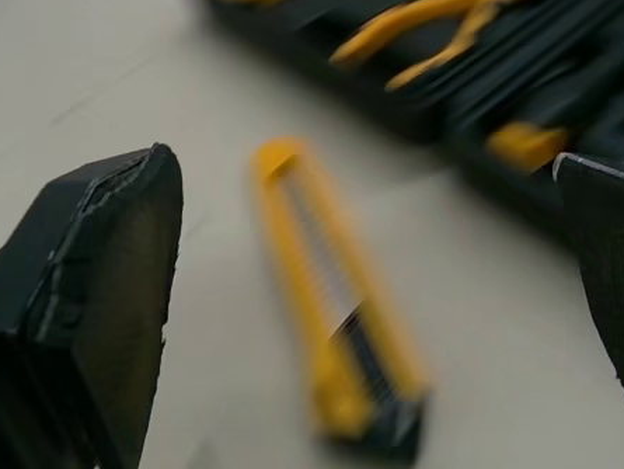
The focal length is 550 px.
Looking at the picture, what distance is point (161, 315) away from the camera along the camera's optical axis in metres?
0.09

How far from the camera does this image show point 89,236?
64 mm

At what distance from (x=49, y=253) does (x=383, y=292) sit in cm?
15.7

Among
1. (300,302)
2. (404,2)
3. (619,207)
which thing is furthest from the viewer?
(404,2)

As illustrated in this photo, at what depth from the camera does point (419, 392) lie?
0.579 feet

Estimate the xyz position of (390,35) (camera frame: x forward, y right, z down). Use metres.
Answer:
(0.256, 0.037, -0.095)

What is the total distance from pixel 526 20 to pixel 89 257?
23.4 cm

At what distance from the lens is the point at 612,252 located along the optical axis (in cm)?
8.0

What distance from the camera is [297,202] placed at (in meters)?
0.23

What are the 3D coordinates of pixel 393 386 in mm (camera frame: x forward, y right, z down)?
(175, 25, 47)

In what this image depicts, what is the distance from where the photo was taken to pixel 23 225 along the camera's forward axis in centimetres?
6.6

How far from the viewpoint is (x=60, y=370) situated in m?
0.06

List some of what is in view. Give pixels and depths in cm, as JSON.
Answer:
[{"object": "knife", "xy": [341, 298], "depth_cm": 20.3}]

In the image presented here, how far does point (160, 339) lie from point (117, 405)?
0.062ft

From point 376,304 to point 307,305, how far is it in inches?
0.98

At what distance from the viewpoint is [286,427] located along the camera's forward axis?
0.18 meters

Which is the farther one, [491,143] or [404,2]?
[404,2]
